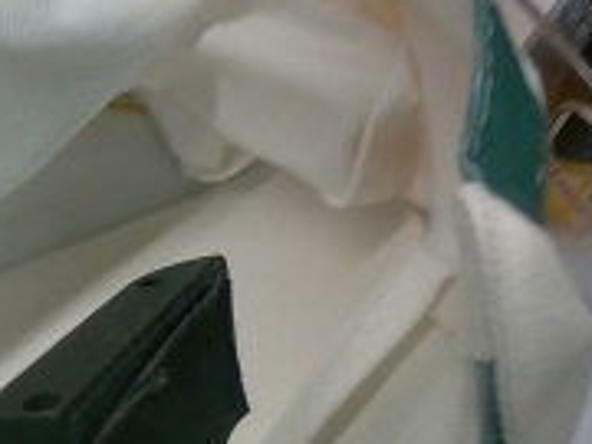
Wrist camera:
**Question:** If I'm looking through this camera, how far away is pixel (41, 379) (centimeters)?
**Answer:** Depth: 7 centimeters.

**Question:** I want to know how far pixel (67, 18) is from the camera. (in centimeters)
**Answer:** I'd say 15 centimeters.

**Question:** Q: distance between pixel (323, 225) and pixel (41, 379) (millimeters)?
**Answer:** Roughly 143 millimeters in a straight line.

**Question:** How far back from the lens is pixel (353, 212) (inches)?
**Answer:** Roughly 8 inches.

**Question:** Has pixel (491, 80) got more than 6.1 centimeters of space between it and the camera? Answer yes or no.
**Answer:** yes

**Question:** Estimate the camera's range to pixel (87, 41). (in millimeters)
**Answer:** About 151 millimeters from the camera.

